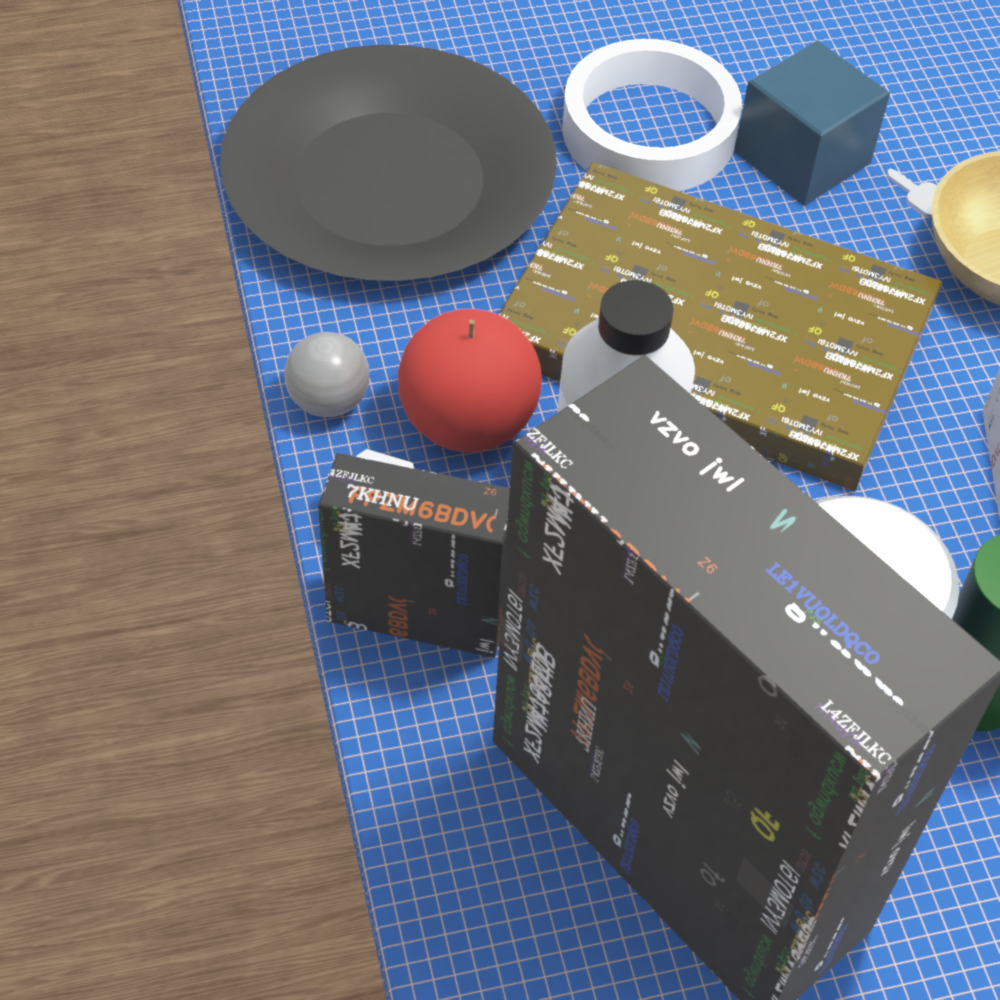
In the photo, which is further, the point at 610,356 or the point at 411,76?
the point at 411,76

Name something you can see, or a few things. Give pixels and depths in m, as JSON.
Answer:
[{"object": "key", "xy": [915, 193], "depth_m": 0.957}]

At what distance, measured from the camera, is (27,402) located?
203.9 cm

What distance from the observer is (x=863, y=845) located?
0.580m

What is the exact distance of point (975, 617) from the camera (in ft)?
2.356

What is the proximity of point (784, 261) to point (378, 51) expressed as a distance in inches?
10.10

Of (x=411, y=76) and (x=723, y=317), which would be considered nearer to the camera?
(x=723, y=317)

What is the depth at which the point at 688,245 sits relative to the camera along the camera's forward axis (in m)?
0.904

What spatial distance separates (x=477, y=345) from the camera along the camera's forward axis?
2.653 feet

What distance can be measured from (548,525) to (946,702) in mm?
144

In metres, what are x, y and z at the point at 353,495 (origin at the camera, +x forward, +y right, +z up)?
(0.724, -0.059, 0.002)

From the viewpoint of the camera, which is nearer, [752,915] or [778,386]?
[752,915]

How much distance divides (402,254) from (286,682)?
99.6 cm

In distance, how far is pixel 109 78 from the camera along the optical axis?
2.355 metres

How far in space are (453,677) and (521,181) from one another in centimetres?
29.0

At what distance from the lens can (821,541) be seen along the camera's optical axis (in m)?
0.574

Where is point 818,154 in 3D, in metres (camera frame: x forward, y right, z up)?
(0.922, 0.162, 0.176)

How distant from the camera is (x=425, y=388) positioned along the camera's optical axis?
0.810 m
